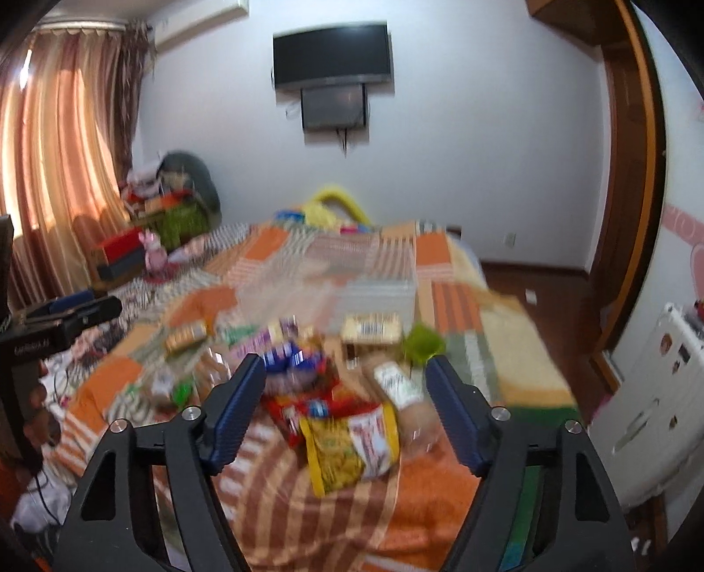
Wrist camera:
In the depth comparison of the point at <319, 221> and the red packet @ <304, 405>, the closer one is the red packet @ <304, 405>.
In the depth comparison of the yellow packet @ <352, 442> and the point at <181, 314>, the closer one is the yellow packet @ <352, 442>.
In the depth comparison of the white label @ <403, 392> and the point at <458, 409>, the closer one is the point at <458, 409>.
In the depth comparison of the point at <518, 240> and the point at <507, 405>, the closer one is the point at <507, 405>.
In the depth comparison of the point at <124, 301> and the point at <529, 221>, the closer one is the point at <124, 301>.
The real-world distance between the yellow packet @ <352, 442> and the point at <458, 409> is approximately 5 in.
